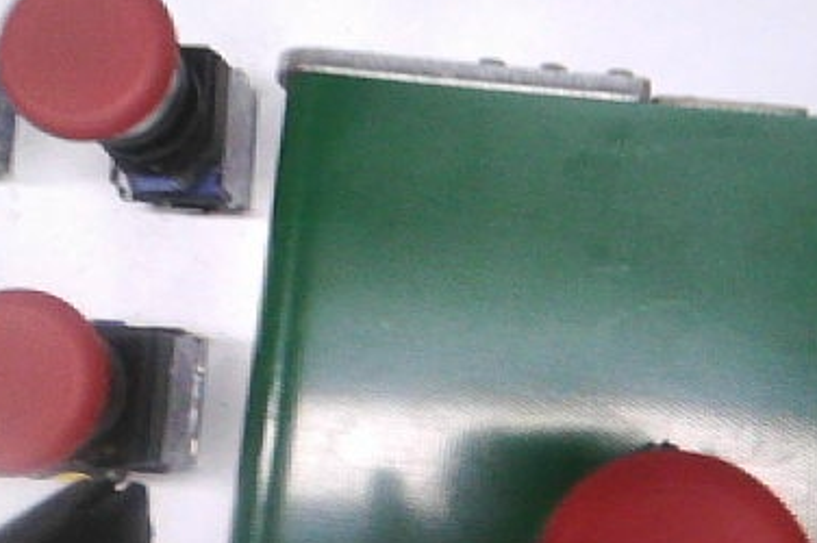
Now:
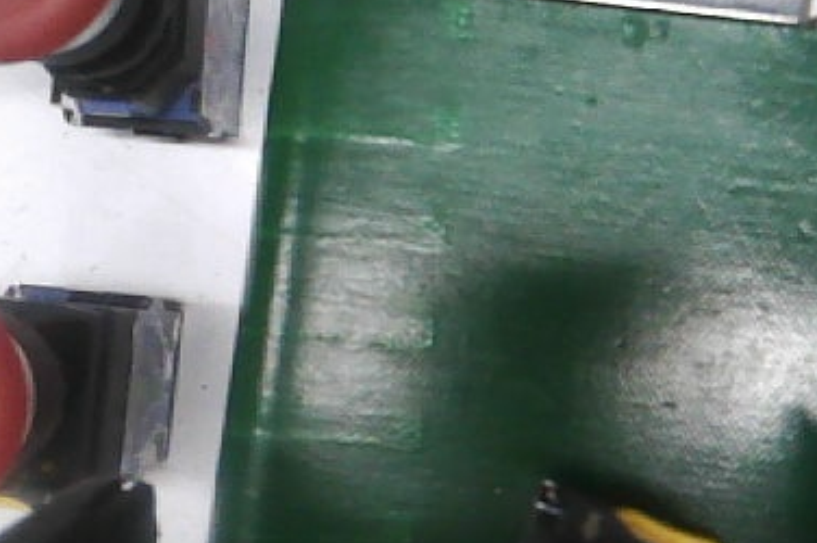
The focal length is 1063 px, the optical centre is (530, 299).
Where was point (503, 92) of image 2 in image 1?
[440, 157]
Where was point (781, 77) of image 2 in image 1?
[633, 139]
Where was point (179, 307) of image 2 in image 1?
[204, 341]
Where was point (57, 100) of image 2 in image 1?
[115, 180]
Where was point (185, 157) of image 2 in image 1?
[209, 226]
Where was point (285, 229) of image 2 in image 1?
[288, 258]
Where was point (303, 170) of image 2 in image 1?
[300, 216]
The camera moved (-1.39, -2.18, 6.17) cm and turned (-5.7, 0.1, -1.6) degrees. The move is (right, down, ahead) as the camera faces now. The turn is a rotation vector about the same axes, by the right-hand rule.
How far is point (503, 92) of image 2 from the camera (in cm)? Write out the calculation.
Match in image 1: (440, 157)
Lens distortion: small
With the camera's turn undone = (440, 157) rotated by (5.7, -0.1, 1.6) degrees = (442, 45)
Disparity in x = 442 - 503 = -61 px
Pixels from centre = 442 - 530 = -88 px
Depth = (focal length * move right - pixels from centre * move ahead) / disparity = (1063 * (-1.39) - (-88) * 6.17) / (-61) = (-1477.57 - (-542.96)) / (-61) = -934.61 / (-61) = 15.3 cm
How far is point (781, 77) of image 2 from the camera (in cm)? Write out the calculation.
Match in image 1: (633, 139)
Lens distortion: small
With the camera's turn undone = (633, 139) rotated by (5.7, -0.1, 1.6) degrees = (639, 32)
Disparity in x = 639 - 781 = -142 px
Pixels from centre = 639 - 530 = 109 px
Depth = (focal length * move right - pixels from centre * move ahead) / disparity = (1063 * (-1.39) - 109 * 6.17) / (-142) = (-1477.57 - 672.53) / (-142) = -2150.1 / (-142) = 15.1 cm
